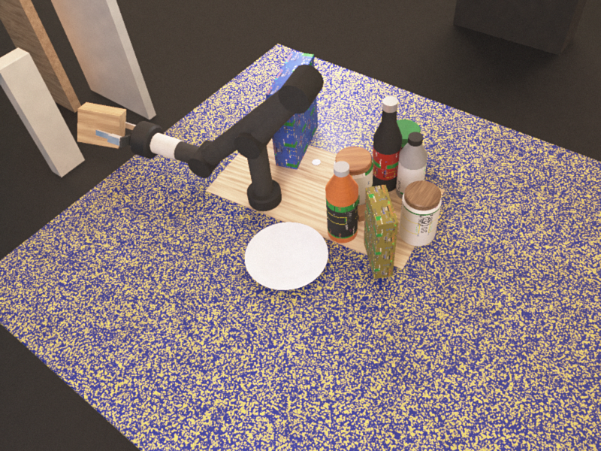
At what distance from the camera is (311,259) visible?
43.50 inches

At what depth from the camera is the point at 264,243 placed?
3.727ft

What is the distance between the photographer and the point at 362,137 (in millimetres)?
1342

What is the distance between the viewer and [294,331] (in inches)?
39.80

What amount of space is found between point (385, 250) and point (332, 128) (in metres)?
0.480

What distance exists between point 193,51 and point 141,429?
7.365 ft

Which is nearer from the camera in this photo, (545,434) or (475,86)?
(545,434)

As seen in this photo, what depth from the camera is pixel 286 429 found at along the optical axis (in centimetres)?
89.7

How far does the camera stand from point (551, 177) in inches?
47.74

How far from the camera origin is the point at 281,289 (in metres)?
1.051

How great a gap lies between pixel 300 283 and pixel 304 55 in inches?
20.58

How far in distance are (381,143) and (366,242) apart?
208 millimetres

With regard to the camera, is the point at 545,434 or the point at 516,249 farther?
the point at 516,249

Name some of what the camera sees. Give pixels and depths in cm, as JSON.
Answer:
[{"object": "plate", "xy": [286, 255], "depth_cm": 111.7}, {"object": "block", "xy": [100, 122], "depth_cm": 125.4}, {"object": "bottle", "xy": [387, 146], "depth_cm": 111.0}]

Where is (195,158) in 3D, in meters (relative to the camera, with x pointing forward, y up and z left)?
(1.183, 0.148, 0.231)

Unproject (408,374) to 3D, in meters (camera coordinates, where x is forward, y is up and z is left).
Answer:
(0.942, -0.261, -0.189)

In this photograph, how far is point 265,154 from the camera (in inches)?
43.46

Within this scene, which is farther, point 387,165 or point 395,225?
point 387,165
